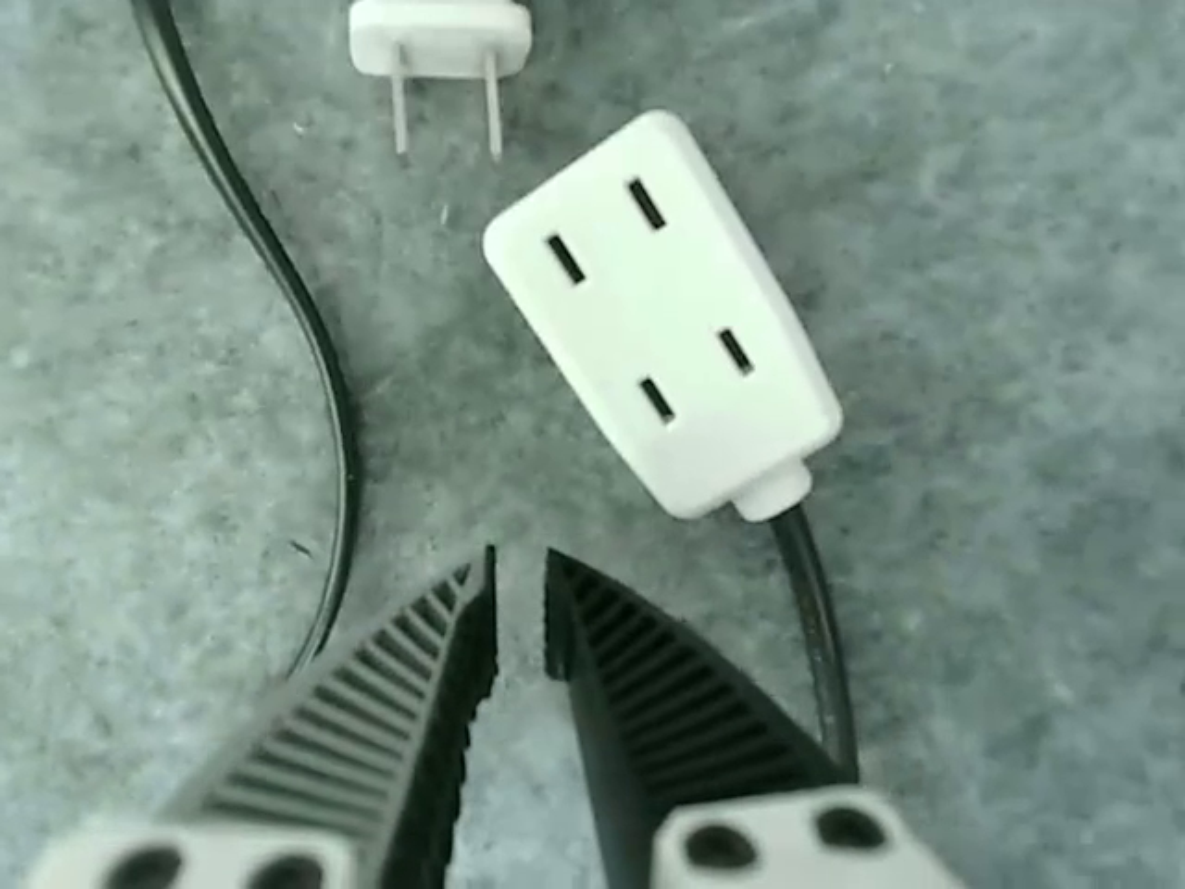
The real-world width of the plug at (626, 260) is close to 2.9 centimetres.
The longest visible dimension of the plug at (626, 260) is 5.3 centimetres.
In this image, the depth of the plug at (626, 260) is roughly 10.4 centimetres.
